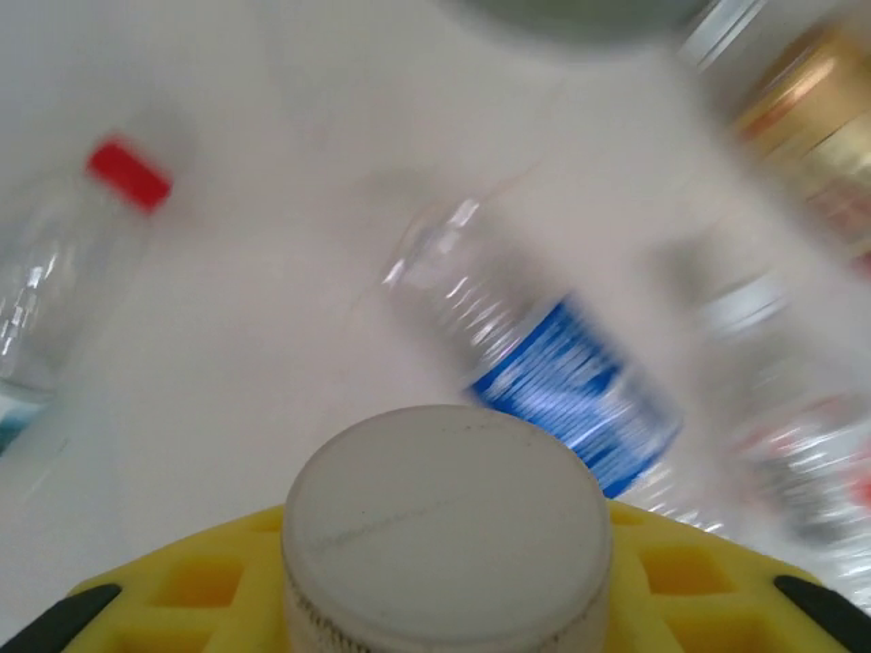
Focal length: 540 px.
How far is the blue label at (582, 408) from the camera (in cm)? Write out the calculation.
True size ≈ 7.4 cm
Edge pixels: (518, 344), (644, 470)
Size in pixels = √((644 - 518)² + (470 - 344)²) = 178 px
Depth = focal length × true size / size in pixels = 540 × 7.4 / 178 = 22.4 cm
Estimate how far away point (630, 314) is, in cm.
28.2
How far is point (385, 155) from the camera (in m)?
0.274
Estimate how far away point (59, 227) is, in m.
0.252
